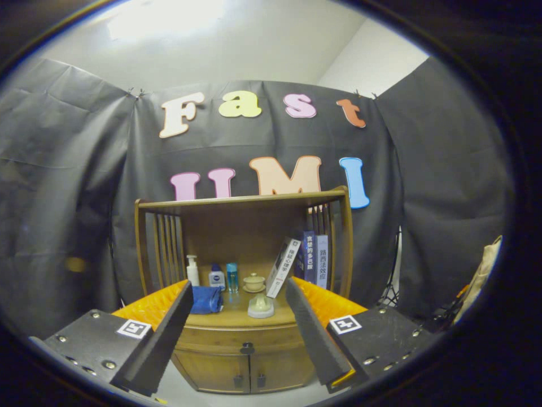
Operator: In the actual world, the countertop @ (226,315) is how far from the pump bottle @ (193,269)?
Robot: 26.4 cm.
Operator: In the actual world, the drawer @ (219,345) is how far from the pale lidded dish @ (260,307)?
Robot: 18.2 cm.
Operator: In the actual world, the blue cloth @ (205,299) is how far from the small lidded cup @ (254,281)?
Robot: 21.7 cm.
